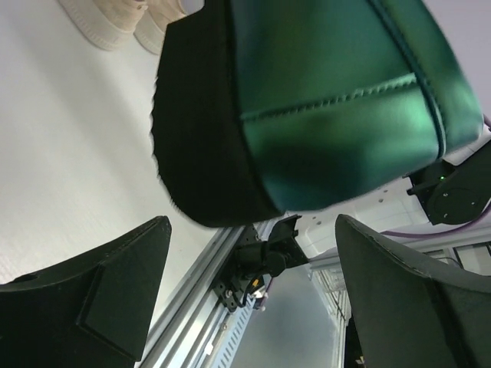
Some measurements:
> Which vertical edge of the picture, left or right, is nearest to the chunky white sneaker seen at (108, 22)?
left
> Would the chunky white sneaker seen at (108, 22) survive a crop that discards the left half of the image?
no
